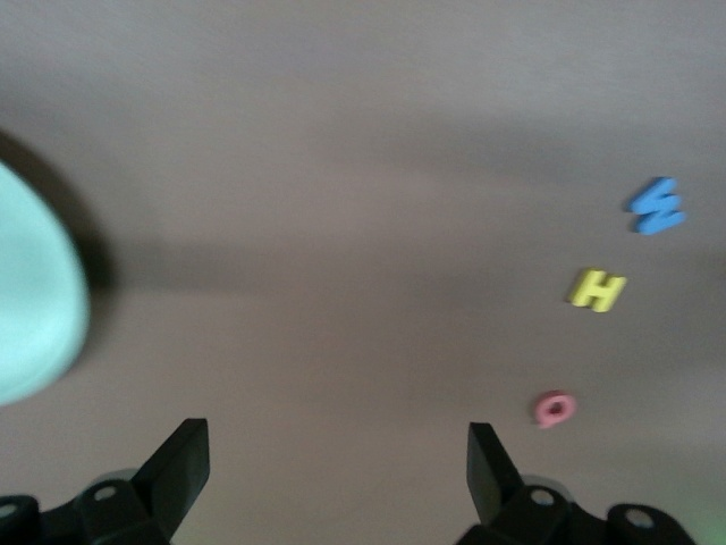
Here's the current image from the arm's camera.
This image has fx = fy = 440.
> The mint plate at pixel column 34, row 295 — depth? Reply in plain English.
11.4 inches, roughly.
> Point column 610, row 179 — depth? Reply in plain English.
12.4 inches, roughly.
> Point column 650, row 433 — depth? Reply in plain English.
16.9 inches, roughly.
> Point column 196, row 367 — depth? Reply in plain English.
13.2 inches, roughly.
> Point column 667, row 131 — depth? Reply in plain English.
12.0 inches, roughly.
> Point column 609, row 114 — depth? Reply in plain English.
11.6 inches, roughly.
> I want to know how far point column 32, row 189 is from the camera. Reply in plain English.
It's roughly 10.5 inches from the lens.
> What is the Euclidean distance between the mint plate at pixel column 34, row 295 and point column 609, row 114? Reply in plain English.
Roughly 15.9 inches.
